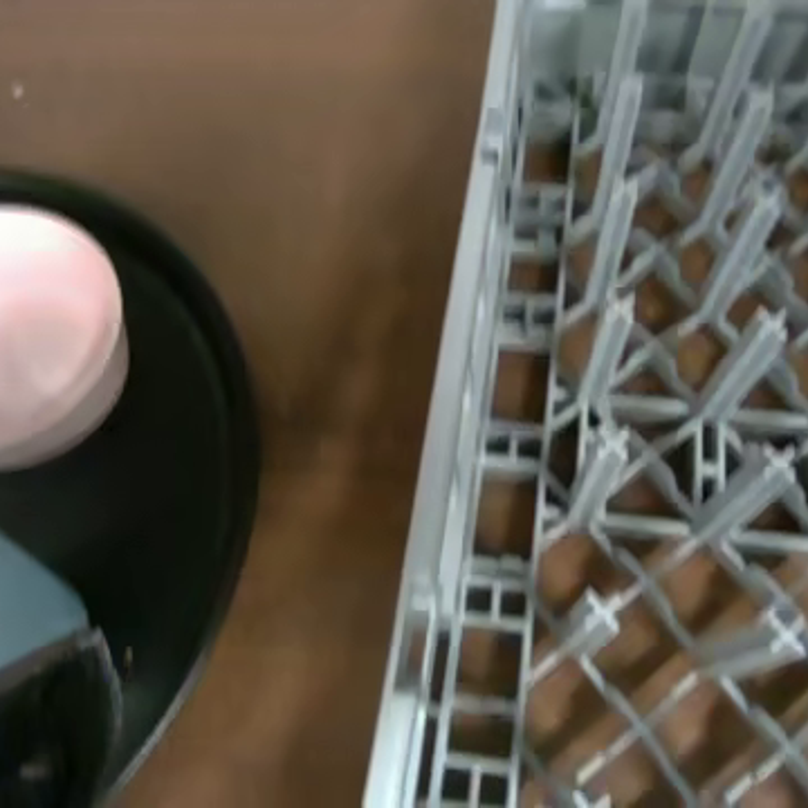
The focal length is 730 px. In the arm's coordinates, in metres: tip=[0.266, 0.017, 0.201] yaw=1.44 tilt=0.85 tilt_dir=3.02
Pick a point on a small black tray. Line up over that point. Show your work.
Small black tray: at (131, 512)
Where the gripper would land: (466, 708)
Error right in the image ≈ -0.149 m
Error up in the image ≈ 0.080 m
Image right, in the arm's axes = (cos(yaw), sin(yaw)) = (cos(1.44), sin(1.44)) = (0.130, 0.991)
Image up, in the arm's axes = (-sin(yaw), cos(yaw)) = (-0.991, 0.130)
Move = error right * image right + error up * image up = -0.149 * (0.130, 0.991) + 0.080 * (-0.991, 0.130) = (-0.099, -0.137) m
New position = tip + move = (0.266, 0.017) + (-0.099, -0.137) = (0.167, -0.120) m
Distance to move = sqrt((-0.099)^2 + (-0.137)^2) = 0.169 m
Lined up to begin with (within 0.02 m)? 0.169 >= 0.02, so no
